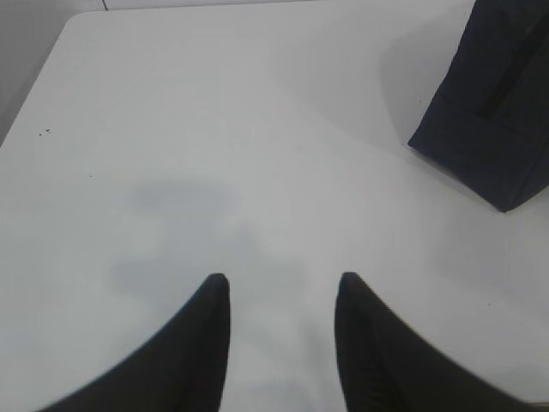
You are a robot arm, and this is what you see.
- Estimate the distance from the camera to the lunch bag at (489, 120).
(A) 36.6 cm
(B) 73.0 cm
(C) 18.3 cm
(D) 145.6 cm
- A
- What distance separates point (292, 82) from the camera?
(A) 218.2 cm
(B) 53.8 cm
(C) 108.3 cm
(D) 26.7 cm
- B
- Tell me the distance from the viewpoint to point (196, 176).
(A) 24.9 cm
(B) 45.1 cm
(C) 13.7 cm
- B
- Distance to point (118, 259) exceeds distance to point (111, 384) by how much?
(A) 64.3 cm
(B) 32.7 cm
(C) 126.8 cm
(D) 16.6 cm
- B
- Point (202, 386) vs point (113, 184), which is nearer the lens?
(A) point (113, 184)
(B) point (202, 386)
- B
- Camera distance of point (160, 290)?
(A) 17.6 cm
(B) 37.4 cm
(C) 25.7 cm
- B
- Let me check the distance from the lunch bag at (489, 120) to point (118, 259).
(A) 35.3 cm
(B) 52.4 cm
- A
